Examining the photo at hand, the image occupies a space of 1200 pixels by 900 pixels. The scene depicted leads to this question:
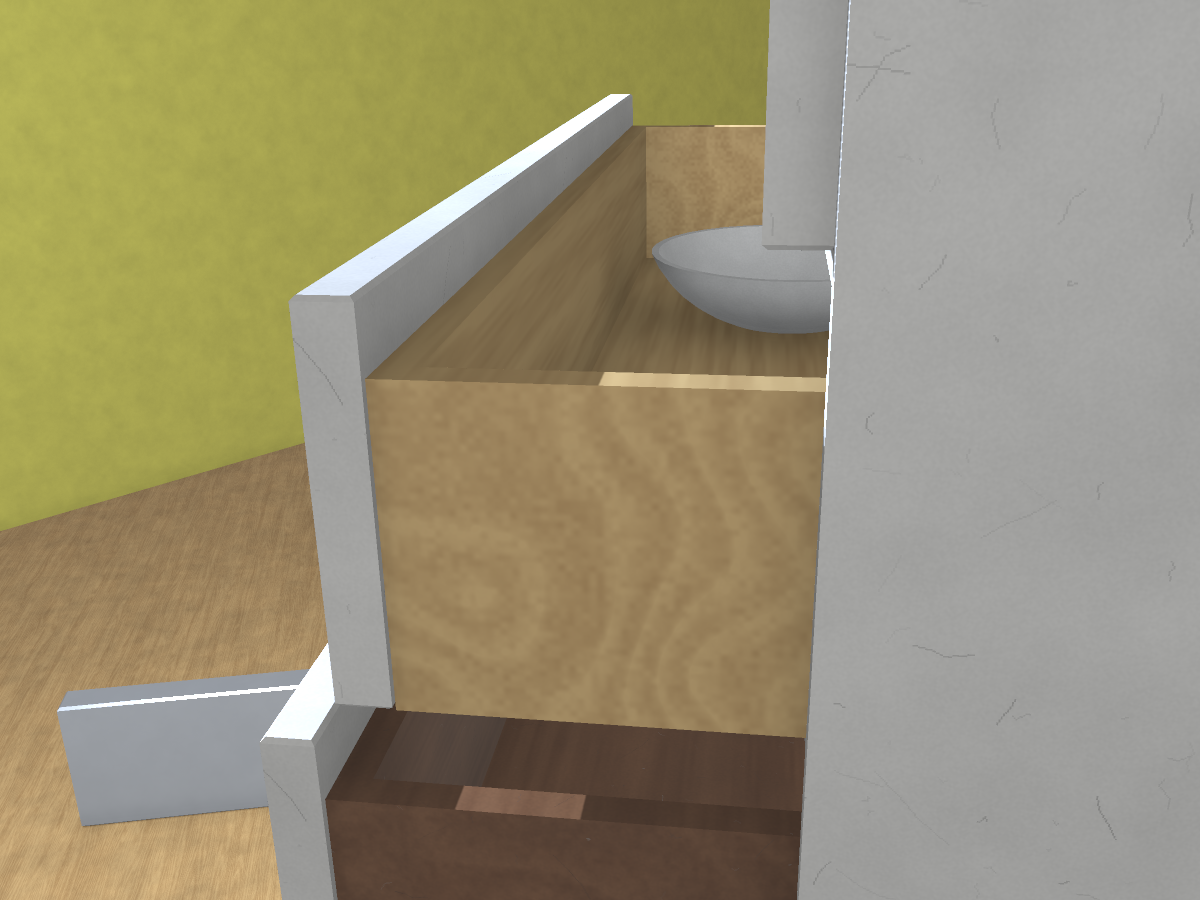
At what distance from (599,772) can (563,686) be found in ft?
0.477

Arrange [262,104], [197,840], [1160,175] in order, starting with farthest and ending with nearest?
[262,104] > [197,840] > [1160,175]

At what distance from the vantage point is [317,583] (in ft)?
8.376

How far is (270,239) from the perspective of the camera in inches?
123.09

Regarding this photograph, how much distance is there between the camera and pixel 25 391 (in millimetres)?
2790

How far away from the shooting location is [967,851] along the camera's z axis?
8.59 inches

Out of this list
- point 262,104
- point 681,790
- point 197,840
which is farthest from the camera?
point 262,104

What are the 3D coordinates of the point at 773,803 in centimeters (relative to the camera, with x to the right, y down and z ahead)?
(5.2, 10.6, 35.0)

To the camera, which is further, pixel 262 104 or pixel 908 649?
pixel 262 104

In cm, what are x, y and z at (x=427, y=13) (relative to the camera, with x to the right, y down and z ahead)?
(-48.4, -122.5, 328.1)

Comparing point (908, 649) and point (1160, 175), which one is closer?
point (1160, 175)

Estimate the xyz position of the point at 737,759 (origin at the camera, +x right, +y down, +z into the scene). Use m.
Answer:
(0.044, 0.098, 0.370)

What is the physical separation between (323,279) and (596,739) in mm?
213

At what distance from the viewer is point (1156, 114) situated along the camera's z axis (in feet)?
0.551

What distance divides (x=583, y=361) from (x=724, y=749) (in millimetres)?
142

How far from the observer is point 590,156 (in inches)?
18.49

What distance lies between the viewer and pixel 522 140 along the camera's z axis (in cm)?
362.6

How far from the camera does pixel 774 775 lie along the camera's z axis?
362mm

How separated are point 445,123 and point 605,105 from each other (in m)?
3.014

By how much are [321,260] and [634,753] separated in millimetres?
3045

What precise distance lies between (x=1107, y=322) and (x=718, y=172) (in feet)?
1.448

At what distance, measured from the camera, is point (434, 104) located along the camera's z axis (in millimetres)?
3373
